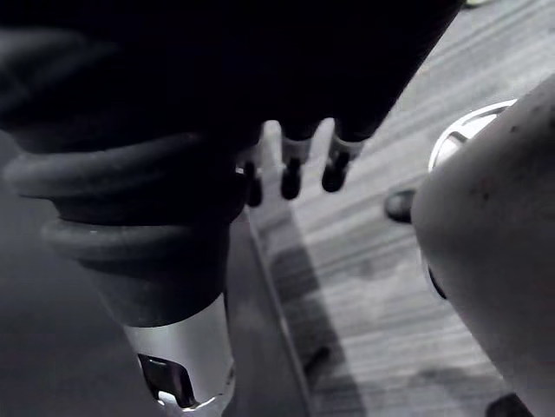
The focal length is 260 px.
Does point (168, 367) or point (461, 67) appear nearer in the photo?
point (168, 367)

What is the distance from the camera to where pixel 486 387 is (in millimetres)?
474

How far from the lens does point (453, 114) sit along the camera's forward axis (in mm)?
497

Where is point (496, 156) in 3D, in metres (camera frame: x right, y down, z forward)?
(0.107, -0.030, 0.124)

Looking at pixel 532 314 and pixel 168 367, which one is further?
pixel 532 314

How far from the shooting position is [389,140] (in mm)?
543

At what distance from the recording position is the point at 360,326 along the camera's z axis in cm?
56.4

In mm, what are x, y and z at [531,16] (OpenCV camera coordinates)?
(461, -359, 443)

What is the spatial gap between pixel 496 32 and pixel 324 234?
0.49 metres

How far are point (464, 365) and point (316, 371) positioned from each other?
293 millimetres

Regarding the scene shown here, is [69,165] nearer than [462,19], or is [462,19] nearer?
[69,165]

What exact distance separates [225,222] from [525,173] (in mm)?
128

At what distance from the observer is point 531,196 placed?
107 mm

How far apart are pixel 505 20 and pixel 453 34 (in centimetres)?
8.3

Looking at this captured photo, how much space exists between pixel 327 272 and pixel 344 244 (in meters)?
0.07

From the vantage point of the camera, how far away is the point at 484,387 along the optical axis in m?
0.47

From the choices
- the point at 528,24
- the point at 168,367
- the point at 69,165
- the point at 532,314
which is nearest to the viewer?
the point at 69,165

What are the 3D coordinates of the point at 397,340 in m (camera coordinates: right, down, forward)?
(0.256, 0.247, 0.533)

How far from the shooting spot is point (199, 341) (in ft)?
0.23

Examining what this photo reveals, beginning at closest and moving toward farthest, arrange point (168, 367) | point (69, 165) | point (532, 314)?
point (69, 165) → point (168, 367) → point (532, 314)

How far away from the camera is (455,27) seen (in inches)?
19.45

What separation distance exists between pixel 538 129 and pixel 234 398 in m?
0.31

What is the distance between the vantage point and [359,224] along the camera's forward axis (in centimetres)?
56.6
